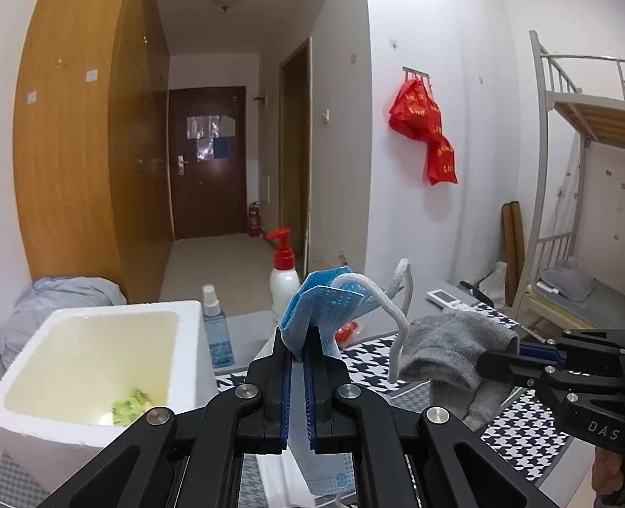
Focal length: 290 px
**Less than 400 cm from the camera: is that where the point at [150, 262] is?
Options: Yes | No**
Yes

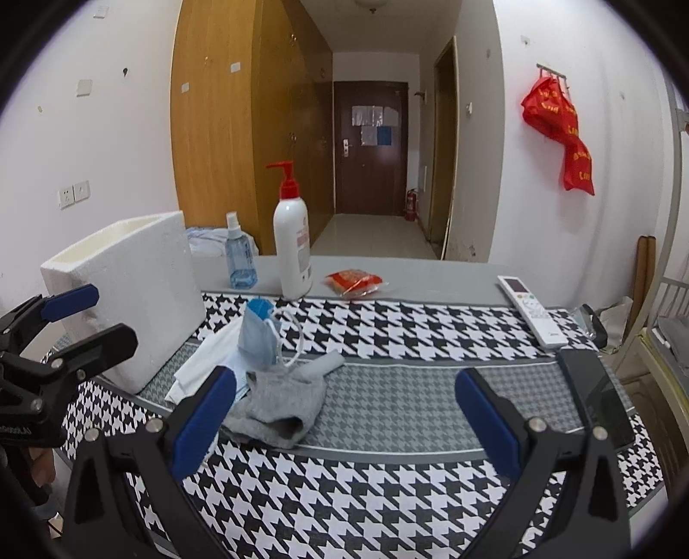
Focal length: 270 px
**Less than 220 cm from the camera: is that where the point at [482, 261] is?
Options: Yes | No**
Yes

